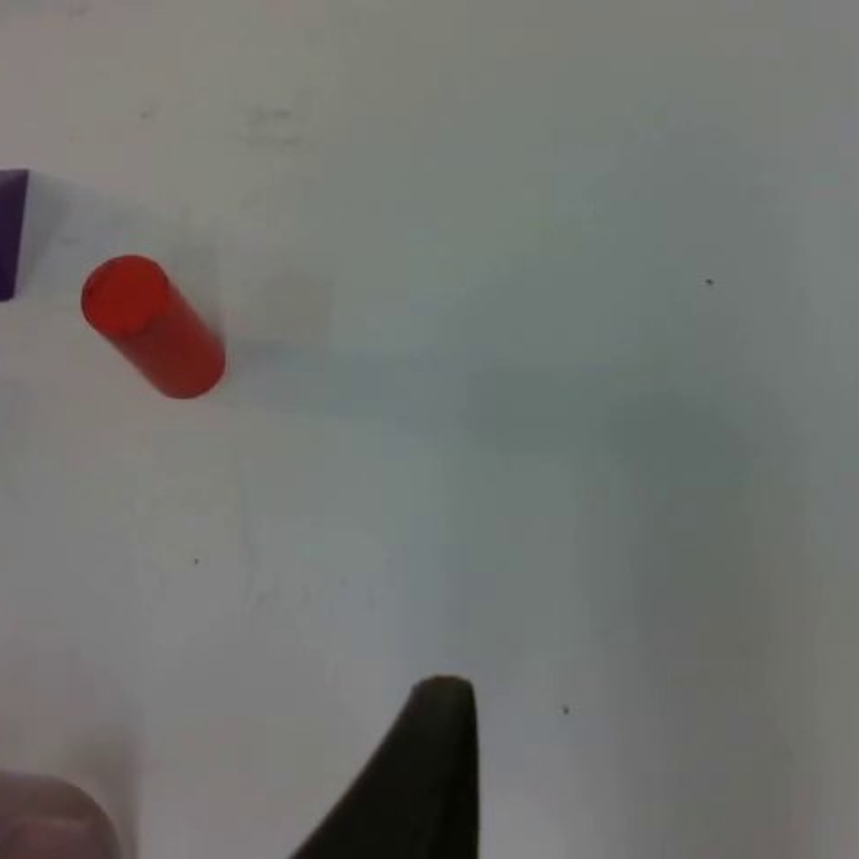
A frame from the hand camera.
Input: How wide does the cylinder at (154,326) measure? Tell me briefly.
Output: To fit around the cylinder at (154,326), the fingers should spread 27 millimetres.
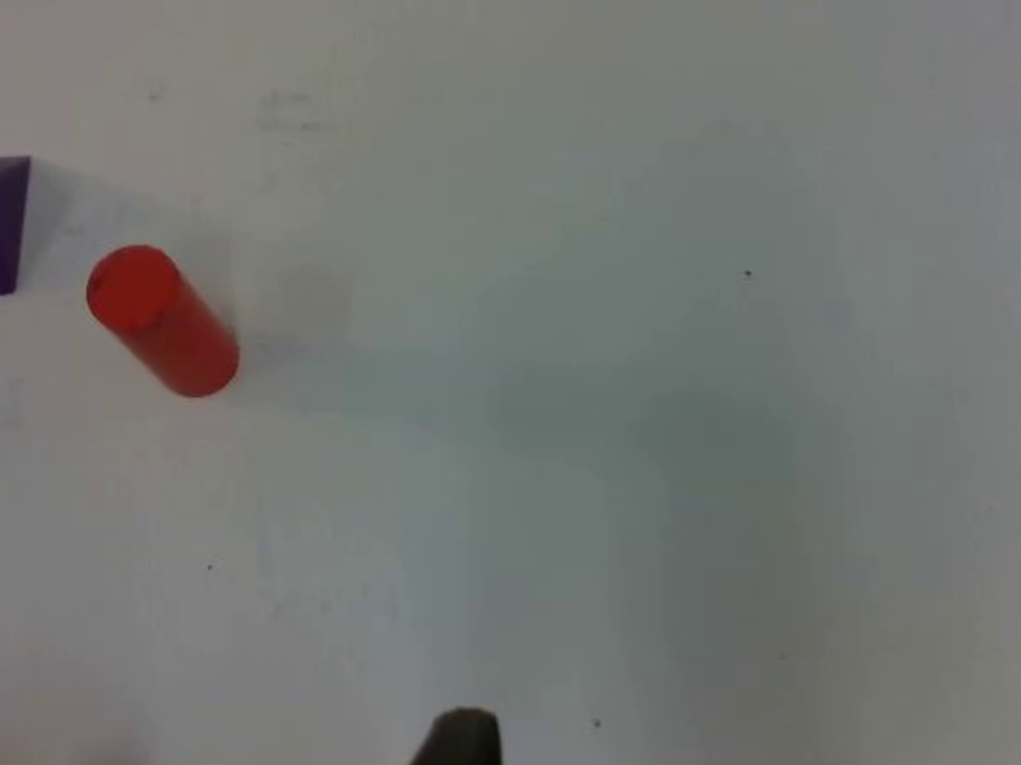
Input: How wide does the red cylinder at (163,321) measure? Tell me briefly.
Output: To fit around the red cylinder at (163,321), the fingers should spread 28 millimetres.
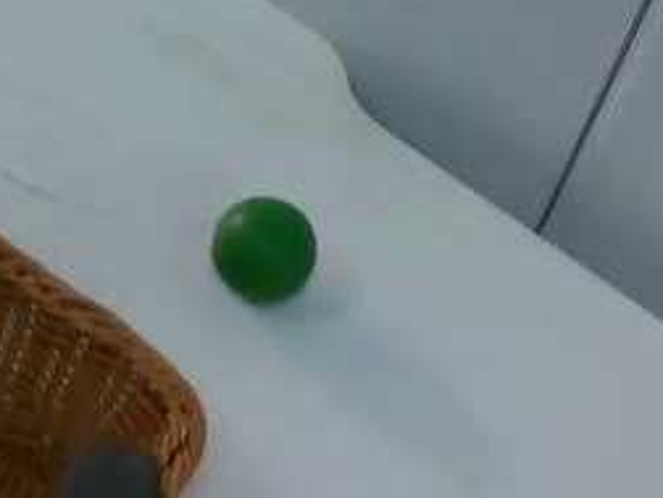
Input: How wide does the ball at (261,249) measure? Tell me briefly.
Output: To fit around the ball at (261,249), the fingers should spread 44 millimetres.
